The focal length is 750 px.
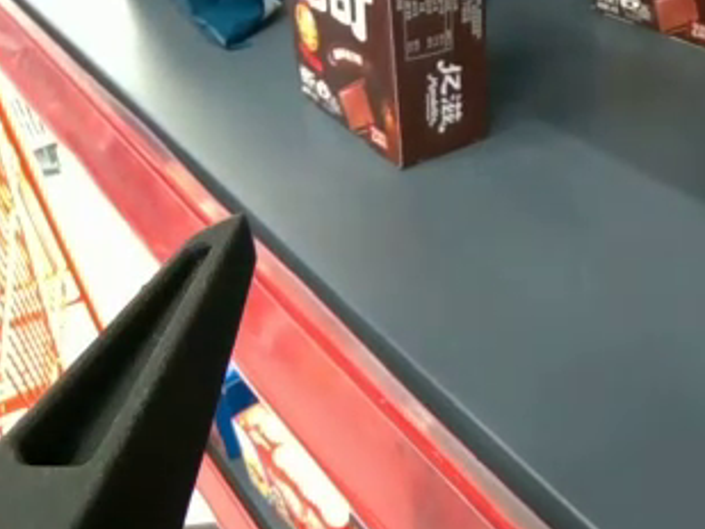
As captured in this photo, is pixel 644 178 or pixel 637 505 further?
pixel 644 178

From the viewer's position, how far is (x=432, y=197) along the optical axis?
30.7 cm

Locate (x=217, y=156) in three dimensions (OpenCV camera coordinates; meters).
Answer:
(-0.058, -0.048, 0.350)

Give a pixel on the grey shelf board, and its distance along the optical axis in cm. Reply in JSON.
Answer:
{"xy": [681, 313], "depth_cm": 24.0}

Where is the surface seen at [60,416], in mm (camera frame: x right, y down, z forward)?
(-31, 17, 89)

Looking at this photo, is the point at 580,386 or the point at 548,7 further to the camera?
the point at 548,7

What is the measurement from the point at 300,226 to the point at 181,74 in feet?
0.516

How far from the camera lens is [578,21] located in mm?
423

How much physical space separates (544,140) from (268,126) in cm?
13.0

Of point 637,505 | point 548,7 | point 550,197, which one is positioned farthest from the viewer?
point 548,7

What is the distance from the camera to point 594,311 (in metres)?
0.247

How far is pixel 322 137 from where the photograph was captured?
0.353 meters

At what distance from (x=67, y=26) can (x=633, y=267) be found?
0.378 m

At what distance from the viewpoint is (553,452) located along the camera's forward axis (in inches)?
8.20

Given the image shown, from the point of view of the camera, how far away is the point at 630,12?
41.1cm

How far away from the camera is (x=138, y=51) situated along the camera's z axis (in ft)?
1.460

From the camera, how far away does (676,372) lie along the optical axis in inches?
8.73

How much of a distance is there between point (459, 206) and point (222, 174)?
0.106 meters
